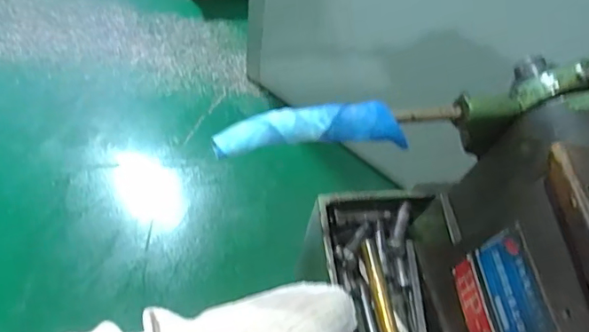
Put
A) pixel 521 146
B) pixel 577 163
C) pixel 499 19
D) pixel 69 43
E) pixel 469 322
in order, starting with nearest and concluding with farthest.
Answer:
pixel 577 163
pixel 521 146
pixel 469 322
pixel 499 19
pixel 69 43

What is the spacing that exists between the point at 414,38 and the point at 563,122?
3.141ft

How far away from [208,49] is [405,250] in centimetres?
131.3

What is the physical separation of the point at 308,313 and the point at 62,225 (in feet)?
3.693

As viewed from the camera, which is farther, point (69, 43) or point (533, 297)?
point (69, 43)

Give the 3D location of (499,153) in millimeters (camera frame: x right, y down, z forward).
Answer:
(184, -11, 472)

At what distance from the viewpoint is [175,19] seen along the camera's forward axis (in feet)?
6.005

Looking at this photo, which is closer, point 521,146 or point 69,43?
point 521,146

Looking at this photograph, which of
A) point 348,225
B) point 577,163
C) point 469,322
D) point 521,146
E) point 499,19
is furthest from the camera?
point 499,19

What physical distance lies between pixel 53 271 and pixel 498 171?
3.962 feet

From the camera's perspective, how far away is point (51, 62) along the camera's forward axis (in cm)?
169.1

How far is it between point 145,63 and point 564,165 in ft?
4.976

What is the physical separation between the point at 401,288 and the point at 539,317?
0.215 m

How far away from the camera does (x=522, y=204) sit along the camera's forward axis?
1.405 feet

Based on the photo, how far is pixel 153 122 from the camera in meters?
1.573

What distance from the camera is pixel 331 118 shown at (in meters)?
0.418

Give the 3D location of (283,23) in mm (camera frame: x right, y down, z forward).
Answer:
(-32, -403, 1472)

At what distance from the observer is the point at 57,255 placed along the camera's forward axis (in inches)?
52.38

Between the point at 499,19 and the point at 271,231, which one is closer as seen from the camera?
the point at 499,19

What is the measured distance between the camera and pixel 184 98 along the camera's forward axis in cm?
163.4

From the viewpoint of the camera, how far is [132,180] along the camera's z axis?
1.459 meters

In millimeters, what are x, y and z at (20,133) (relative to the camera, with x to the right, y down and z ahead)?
(-825, -98, 1532)

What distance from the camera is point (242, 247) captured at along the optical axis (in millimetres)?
1370
